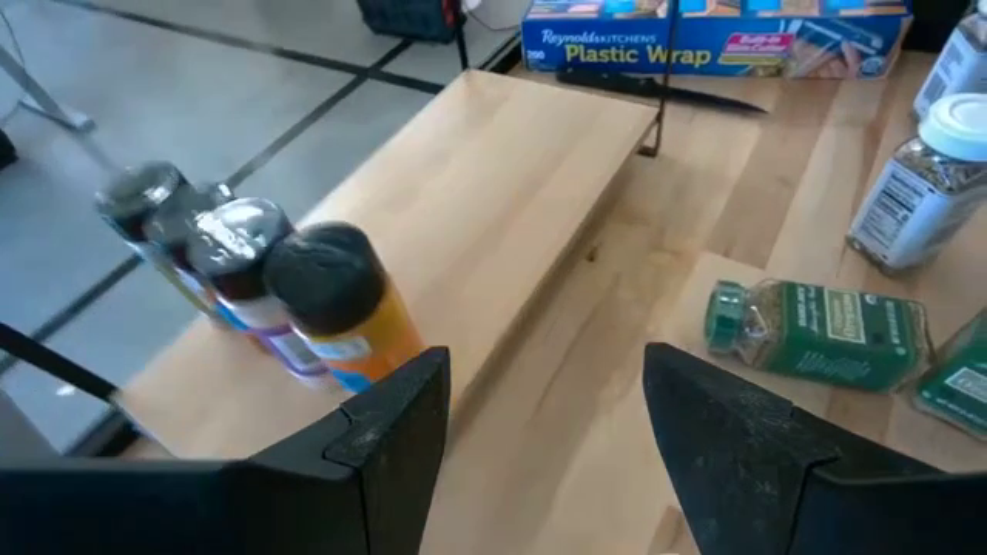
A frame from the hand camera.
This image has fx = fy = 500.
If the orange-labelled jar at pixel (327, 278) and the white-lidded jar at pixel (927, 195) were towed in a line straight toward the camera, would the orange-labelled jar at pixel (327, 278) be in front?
yes
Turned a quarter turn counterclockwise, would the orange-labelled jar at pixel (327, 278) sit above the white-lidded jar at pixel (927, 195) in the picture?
no
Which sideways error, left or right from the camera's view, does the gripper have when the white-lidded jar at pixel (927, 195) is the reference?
left
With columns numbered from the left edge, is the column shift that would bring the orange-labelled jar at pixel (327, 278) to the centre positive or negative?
positive
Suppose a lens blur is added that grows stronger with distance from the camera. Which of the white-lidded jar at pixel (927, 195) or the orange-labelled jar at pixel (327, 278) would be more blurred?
the white-lidded jar
